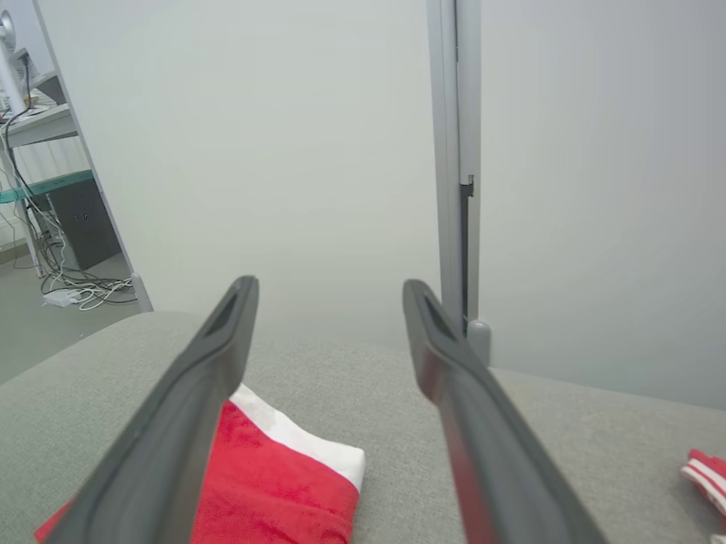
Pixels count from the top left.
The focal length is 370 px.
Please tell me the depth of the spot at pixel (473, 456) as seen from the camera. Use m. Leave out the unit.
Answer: 0.066
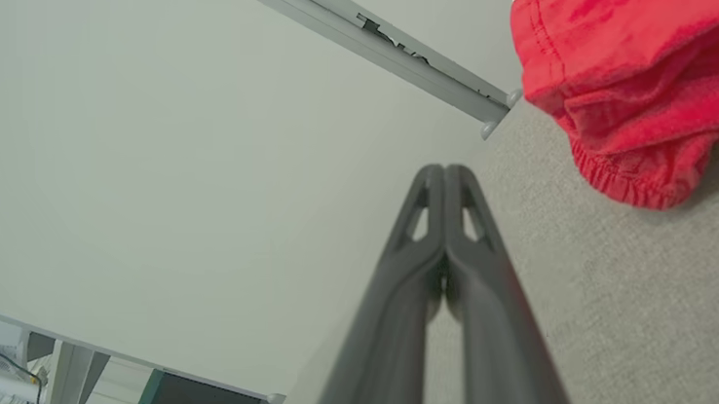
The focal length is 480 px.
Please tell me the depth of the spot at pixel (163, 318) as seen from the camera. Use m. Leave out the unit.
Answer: 1.228
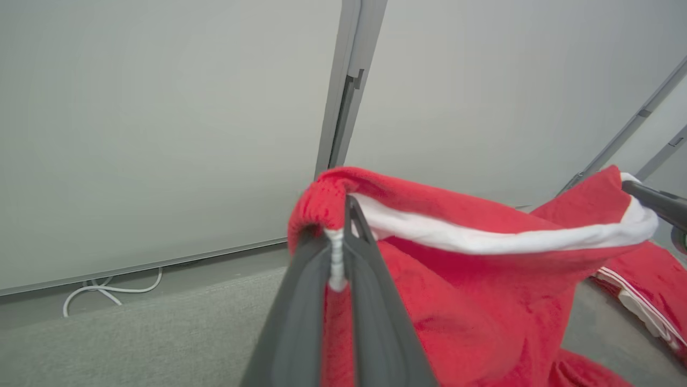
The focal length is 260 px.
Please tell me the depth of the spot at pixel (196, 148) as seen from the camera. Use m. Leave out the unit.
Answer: 0.465
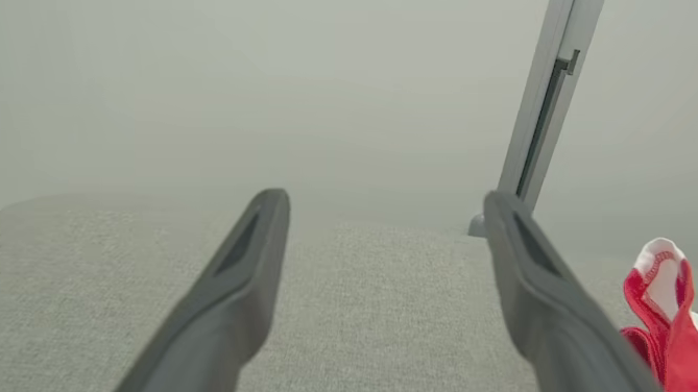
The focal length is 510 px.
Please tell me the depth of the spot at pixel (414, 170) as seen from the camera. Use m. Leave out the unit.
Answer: 0.787
